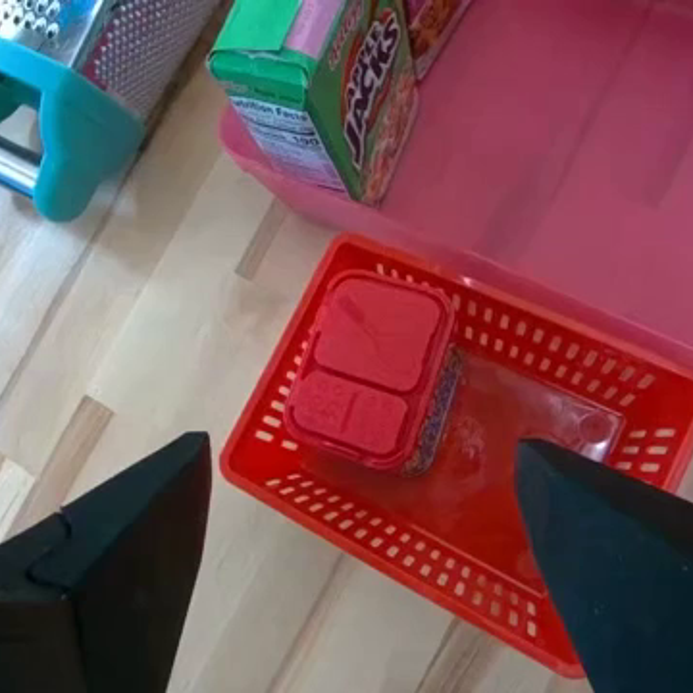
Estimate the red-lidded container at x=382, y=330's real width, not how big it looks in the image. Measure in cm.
Around 4.6 cm, I'd say.
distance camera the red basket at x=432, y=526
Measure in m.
That's 0.278 m.
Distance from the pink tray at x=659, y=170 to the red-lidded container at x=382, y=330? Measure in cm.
Looks like 17.3 cm.
